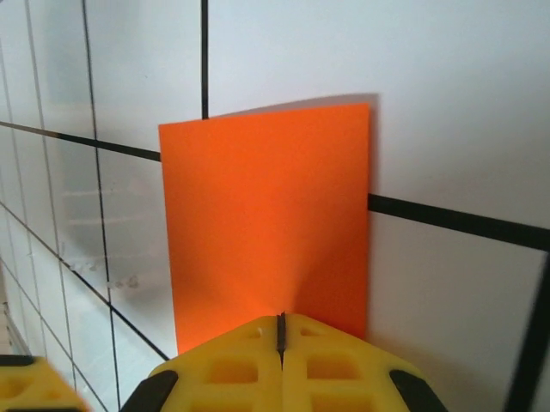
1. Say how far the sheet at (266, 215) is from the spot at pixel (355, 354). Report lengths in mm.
48mm.
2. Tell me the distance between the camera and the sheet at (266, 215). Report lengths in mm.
103mm.
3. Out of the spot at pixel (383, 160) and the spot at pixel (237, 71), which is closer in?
The spot at pixel (383, 160).
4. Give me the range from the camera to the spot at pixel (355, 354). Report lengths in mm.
69mm.
